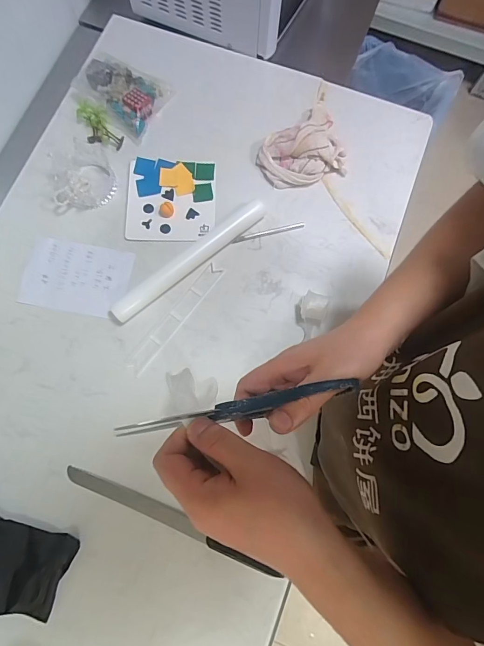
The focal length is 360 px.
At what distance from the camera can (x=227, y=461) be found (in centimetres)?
24.7

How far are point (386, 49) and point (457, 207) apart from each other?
3.480ft

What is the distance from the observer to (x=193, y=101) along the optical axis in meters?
0.750

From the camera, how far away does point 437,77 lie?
1.095 metres

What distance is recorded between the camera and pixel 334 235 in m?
0.689

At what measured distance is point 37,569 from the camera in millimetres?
528

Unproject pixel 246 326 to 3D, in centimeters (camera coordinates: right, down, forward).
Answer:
(0.9, 0.6, 64.4)

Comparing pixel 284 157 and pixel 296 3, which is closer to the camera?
pixel 284 157

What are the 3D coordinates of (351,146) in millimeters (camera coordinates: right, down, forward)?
(218, -351, 721)

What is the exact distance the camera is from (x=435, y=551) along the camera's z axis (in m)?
0.231

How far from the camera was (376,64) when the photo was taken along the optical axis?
114.4cm

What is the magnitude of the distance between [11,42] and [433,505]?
3.724ft

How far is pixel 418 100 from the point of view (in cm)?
114.8

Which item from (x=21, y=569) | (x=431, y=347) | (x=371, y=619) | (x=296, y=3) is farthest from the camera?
(x=296, y=3)

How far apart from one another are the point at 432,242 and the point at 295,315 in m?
0.327

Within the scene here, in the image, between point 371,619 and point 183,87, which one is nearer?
point 371,619

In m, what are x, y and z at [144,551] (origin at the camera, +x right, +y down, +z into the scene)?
(-0.148, 0.348, 0.552)

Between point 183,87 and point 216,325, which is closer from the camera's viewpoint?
point 216,325

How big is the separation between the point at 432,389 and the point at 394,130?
0.670m

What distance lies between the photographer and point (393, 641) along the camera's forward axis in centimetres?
22.0

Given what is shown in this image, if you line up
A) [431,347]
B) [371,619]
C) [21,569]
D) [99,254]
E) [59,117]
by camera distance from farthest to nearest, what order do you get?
1. [59,117]
2. [99,254]
3. [21,569]
4. [431,347]
5. [371,619]

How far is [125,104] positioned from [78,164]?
0.149m

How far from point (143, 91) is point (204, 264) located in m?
0.386
